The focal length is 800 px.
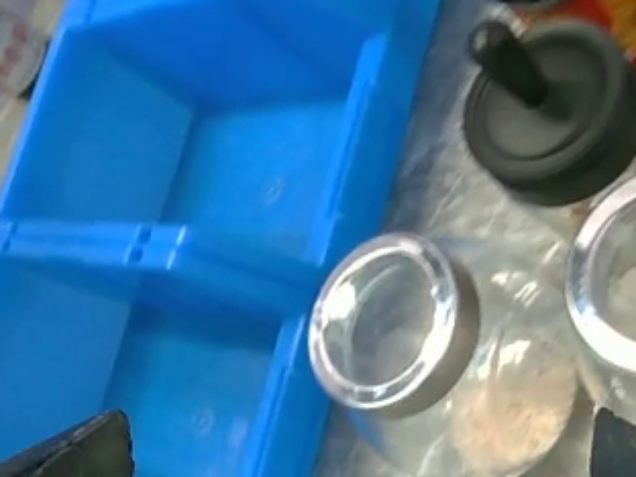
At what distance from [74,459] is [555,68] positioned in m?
0.213

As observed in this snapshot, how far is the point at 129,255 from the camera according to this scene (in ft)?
1.323

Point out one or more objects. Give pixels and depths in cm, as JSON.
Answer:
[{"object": "bin", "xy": [166, 192], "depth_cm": 59.8}]

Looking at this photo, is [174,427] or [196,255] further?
[174,427]

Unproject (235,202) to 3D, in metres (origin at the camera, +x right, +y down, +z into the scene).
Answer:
(-0.054, -0.023, 0.547)

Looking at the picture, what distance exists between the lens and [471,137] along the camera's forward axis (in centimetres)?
29.2

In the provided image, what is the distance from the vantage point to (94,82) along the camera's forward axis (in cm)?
55.9

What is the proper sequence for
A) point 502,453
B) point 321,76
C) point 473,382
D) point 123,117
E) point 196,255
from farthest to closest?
1. point 123,117
2. point 321,76
3. point 196,255
4. point 502,453
5. point 473,382

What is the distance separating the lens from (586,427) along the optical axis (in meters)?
0.331

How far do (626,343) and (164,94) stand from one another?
0.438 m

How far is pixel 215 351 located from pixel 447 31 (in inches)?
9.38

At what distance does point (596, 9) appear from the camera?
12.04 inches

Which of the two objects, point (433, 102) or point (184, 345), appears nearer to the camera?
point (433, 102)

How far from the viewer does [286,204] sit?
1.680ft

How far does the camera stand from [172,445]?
0.500 metres

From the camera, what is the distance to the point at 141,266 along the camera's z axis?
393 mm

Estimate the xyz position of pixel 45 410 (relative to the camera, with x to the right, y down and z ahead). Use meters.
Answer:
(-0.179, 0.114, 0.532)

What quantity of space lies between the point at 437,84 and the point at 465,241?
0.105 m
